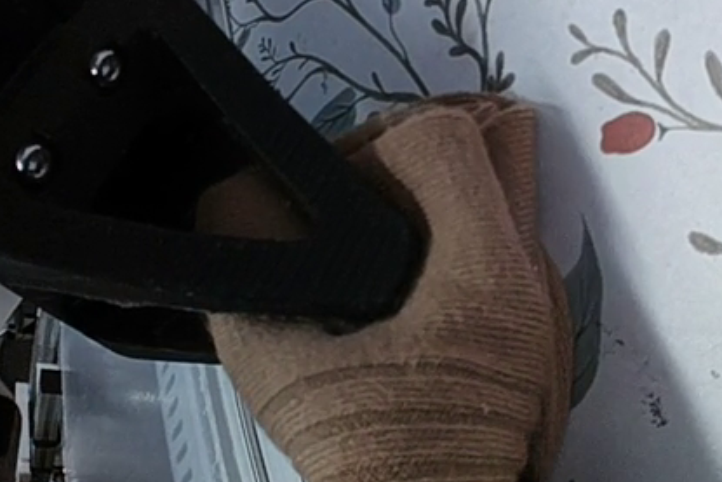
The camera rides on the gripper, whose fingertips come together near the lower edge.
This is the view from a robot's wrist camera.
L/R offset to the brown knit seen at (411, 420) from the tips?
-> left 0.1 in
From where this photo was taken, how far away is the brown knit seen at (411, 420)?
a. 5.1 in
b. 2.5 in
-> b
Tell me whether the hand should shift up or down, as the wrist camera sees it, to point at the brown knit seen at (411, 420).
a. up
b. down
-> a
